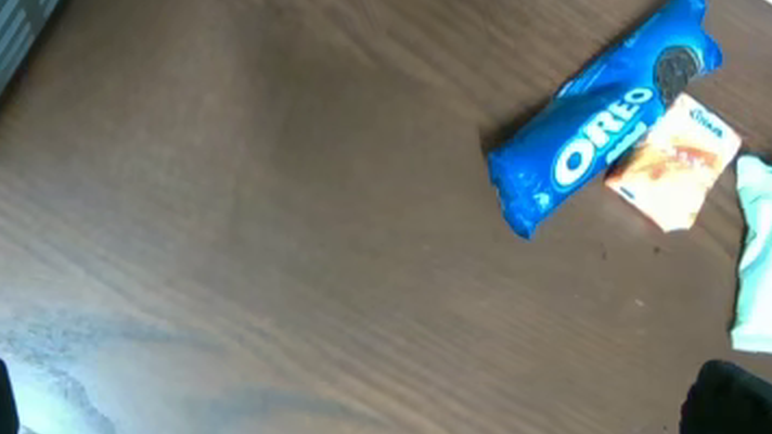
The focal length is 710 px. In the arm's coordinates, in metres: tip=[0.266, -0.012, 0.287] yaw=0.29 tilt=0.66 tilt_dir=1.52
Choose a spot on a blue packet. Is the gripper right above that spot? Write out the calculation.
Blue packet: pixel (608, 105)
Where the gripper would land: (203, 295)
Error right in the picture ≈ 0.226 m
Error up in the picture ≈ 0.109 m
Picture right, in the arm's axes = (cos(yaw), sin(yaw)) = (cos(0.29), sin(0.29)) = (0.958, 0.286)
Picture up, in the arm's axes = (-sin(yaw), cos(yaw)) = (-0.286, 0.958)
Move = error right × picture right + error up × picture up = 0.226 × (0.958, 0.286) + 0.109 × (-0.286, 0.958) = (0.185, 0.169) m
Target = tip + move = (0.266, -0.012) + (0.185, 0.169) = (0.451, 0.157) m
Length of the move = √(0.185² + 0.169²) = 0.251 m
Lined up (within 0.02 m)? 0.251 ≥ 0.02, so no
